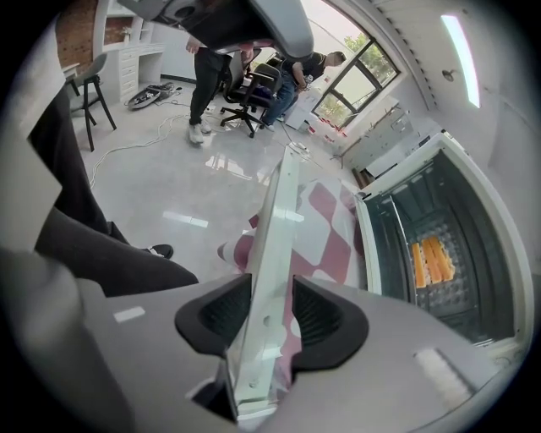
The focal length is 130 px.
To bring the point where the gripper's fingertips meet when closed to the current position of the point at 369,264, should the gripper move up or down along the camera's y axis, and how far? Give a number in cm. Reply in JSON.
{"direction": "down", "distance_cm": 4.3}

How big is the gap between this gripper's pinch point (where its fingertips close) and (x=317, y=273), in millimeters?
94

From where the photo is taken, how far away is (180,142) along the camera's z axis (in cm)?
96.5

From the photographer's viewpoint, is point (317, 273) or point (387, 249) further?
point (387, 249)

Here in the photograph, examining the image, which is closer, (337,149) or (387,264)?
(387,264)

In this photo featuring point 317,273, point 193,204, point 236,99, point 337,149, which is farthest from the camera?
point 337,149

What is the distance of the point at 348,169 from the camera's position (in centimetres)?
269.9

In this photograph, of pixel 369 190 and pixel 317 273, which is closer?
pixel 317 273

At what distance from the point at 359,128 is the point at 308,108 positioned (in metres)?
1.189

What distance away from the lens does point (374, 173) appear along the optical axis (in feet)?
9.249

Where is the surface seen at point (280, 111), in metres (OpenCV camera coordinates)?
(0.110, -1.503, 1.604)

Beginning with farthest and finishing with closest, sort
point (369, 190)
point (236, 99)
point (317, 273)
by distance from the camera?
point (236, 99), point (369, 190), point (317, 273)

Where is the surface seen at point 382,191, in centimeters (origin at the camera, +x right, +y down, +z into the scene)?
(24.9, -4.8, 23.7)

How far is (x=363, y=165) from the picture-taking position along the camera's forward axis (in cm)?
267.4

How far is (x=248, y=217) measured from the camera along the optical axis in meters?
0.956

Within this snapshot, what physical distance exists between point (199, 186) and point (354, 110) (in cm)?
351.2

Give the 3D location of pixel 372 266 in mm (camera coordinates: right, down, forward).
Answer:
(184, 100, 191)

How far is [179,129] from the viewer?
40.30 inches

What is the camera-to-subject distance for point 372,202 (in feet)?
0.855

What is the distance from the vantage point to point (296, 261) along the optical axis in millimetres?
157

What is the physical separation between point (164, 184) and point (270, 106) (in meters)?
1.395

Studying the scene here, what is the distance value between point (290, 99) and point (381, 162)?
2.730 m

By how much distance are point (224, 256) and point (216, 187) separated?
2.564ft

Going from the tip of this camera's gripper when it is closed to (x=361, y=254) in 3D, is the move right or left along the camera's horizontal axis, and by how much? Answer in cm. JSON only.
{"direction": "right", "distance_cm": 19.2}

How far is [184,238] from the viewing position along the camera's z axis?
0.677m

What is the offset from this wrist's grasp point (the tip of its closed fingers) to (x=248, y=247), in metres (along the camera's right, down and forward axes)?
(-0.035, 0.008, 0.111)

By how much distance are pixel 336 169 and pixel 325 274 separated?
2.608 metres
